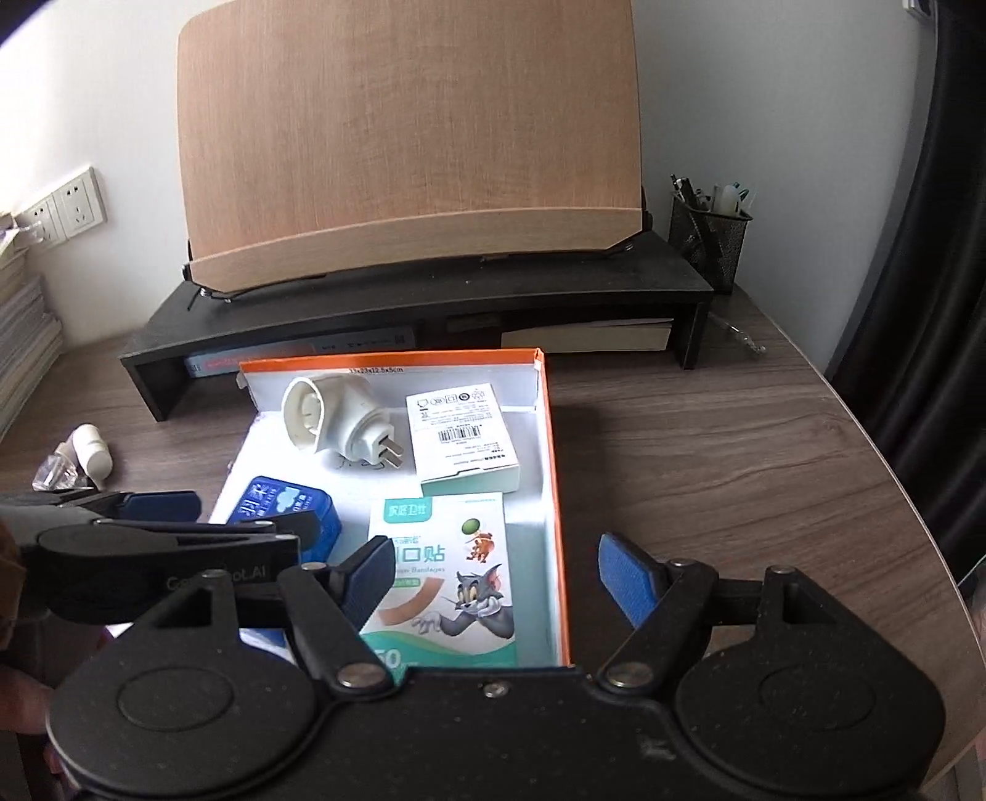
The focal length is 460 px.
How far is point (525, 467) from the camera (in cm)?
28.7
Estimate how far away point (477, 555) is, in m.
0.214
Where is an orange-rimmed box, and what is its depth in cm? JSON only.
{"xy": [518, 379], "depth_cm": 31.4}
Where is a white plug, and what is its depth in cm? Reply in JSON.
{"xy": [330, 413], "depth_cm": 26.7}
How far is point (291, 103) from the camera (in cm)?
26.8
